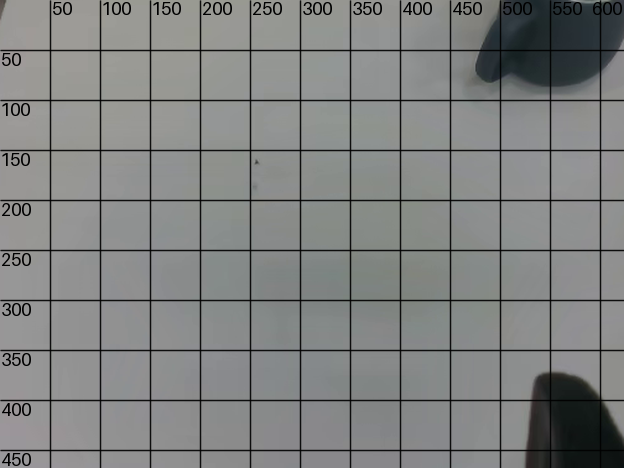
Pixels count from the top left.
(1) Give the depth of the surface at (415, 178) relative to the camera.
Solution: 22 inches.
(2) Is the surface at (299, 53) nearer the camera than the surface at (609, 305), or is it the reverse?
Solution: The surface at (609, 305).
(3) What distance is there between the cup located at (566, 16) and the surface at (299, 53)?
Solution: 8 inches.
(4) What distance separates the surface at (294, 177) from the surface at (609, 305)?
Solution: 9 inches.
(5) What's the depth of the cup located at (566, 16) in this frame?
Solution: 20 inches.
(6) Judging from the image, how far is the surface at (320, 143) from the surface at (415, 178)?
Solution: 3 inches.
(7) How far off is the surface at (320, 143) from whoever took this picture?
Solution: 22 inches.
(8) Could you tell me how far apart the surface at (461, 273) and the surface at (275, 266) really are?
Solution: 5 inches.
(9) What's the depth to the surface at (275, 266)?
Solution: 20 inches.
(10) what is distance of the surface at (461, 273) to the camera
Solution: 20 inches.
